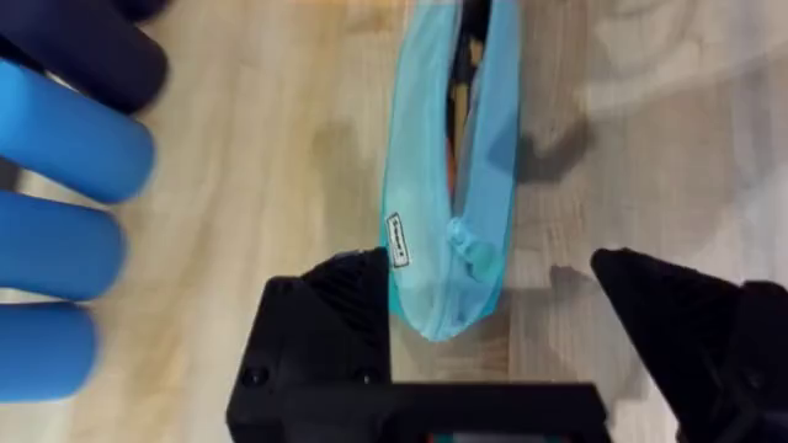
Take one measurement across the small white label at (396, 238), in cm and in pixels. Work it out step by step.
Actual size ≈ 3.1 cm
Edges: (392, 215), (401, 266)
Apparent size = √((401 - 392)² + (266 - 215)²) = 52 px
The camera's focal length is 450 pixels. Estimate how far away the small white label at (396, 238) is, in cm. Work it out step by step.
Distance from the camera = focal length · actual size / apparent size = 450 · 3.1 / 52 = 26.8 cm
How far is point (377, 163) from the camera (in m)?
0.332
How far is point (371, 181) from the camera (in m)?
0.330
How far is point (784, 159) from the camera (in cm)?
28.6
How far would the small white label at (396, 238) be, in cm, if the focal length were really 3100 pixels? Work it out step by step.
Distance from the camera = focal length · actual size / apparent size = 3100 · 3.1 / 52 = 184.8 cm
